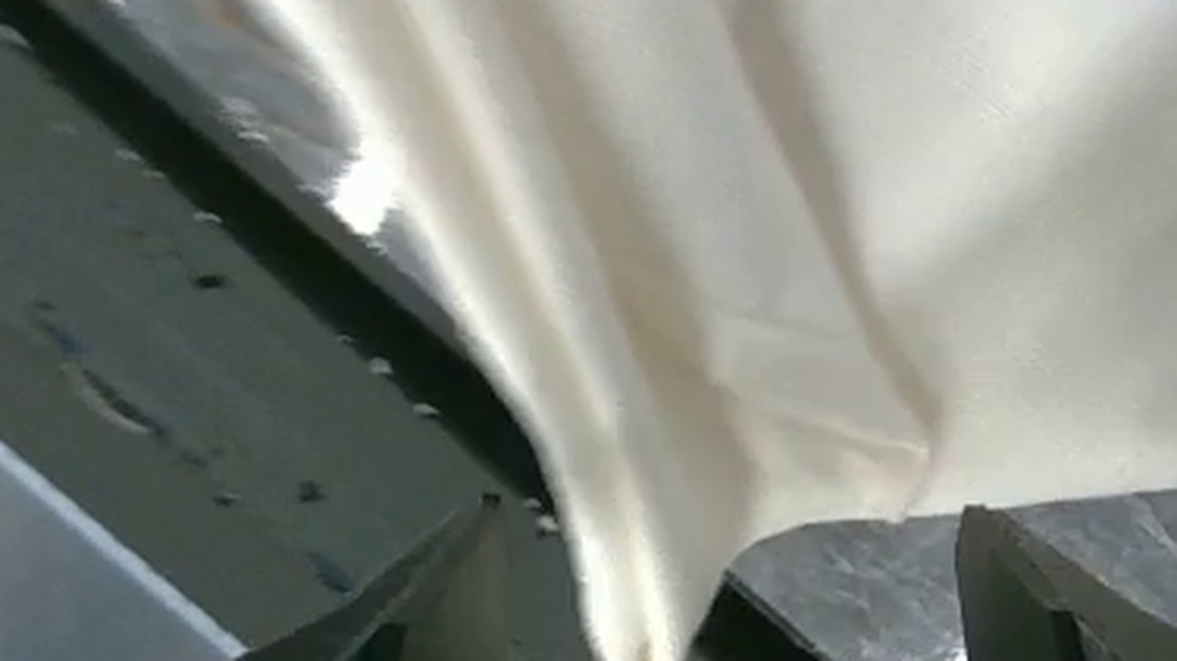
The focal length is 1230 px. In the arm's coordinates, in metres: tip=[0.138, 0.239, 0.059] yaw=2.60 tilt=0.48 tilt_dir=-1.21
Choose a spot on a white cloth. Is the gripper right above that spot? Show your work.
White cloth: at (937, 61)
Spot straight below the gripper: (844, 354)
Offset right in the picture ≈ 0.010 m
Offset up in the picture ≈ 0.044 m
Picture right, in the arm's axes = (cos(yaw), sin(yaw)) = (cos(2.60), sin(2.60)) = (-0.857, 0.516)
Picture up, in the arm's axes = (-sin(yaw), cos(yaw)) = (-0.516, -0.857)
Move = offset right * picture right + offset up * picture up = 0.010 * (-0.857, 0.516) + 0.044 * (-0.516, -0.857) = (-0.031, -0.033) m
Goal = tip + move = (0.138, 0.239) + (-0.031, -0.033) = (0.107, 0.206) m
Length of the move = sqrt((-0.031)^2 + (-0.033)^2) = 0.045 m
Lined up (within 0.02 m)? 0.045 >= 0.02, so no
